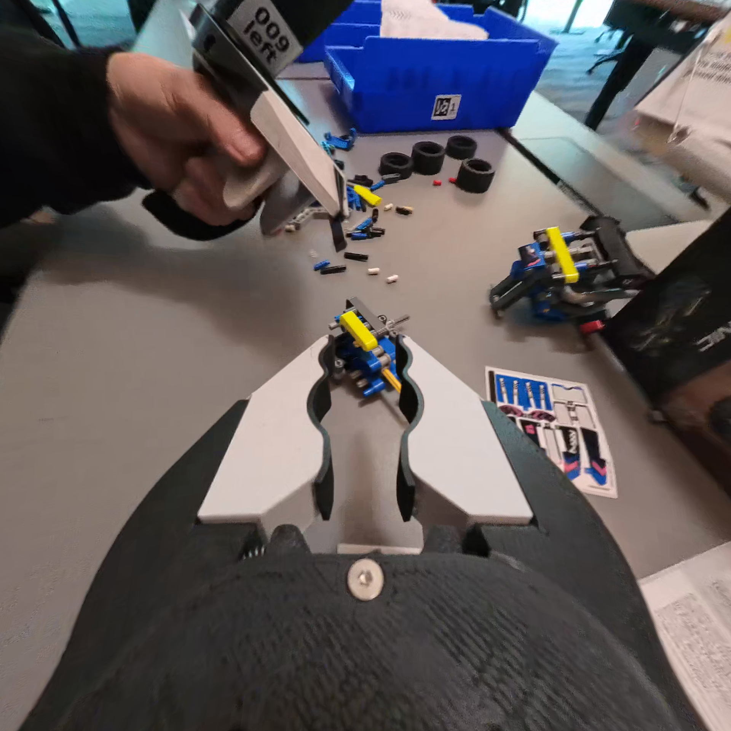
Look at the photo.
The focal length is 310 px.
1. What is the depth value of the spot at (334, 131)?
45.9 cm
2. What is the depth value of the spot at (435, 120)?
47.0 cm
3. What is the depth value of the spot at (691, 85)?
25.9 cm
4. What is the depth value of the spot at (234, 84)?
15.2 cm
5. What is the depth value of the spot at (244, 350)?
23.5 cm
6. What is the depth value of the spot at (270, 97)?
14.4 cm
